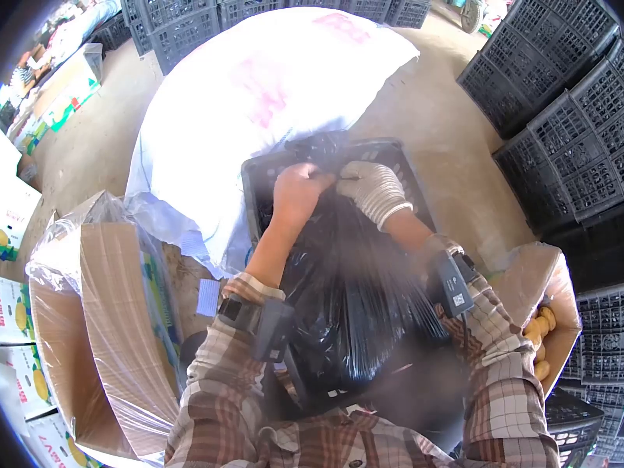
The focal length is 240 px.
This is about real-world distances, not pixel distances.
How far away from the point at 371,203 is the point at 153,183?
0.486 metres

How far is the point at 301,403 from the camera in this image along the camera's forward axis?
32.2 centimetres

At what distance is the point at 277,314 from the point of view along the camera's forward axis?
0.235 meters

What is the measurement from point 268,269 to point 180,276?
49.6 centimetres

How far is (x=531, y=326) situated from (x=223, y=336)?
0.768m

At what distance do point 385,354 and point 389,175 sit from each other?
27.9cm

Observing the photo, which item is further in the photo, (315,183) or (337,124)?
(337,124)

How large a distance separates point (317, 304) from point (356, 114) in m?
0.560

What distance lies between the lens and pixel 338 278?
366mm

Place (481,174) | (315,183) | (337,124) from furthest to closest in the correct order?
(481,174)
(337,124)
(315,183)

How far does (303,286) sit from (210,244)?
246 mm

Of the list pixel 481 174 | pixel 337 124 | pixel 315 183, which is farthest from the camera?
pixel 481 174

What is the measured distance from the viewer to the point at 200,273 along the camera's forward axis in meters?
0.650

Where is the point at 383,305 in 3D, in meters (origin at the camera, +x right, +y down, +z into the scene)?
(0.109, 0.110, 0.345)

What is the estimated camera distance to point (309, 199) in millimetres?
316

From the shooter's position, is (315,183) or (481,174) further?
(481,174)

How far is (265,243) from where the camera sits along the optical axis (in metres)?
0.290

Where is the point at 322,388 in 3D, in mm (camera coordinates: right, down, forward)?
(14, 271, 359)

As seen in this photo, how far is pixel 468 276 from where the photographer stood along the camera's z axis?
23.4 centimetres

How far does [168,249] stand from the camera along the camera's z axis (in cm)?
65.1

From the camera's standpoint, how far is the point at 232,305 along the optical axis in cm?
25.5

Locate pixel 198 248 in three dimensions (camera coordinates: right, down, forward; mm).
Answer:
(-329, 37, 641)
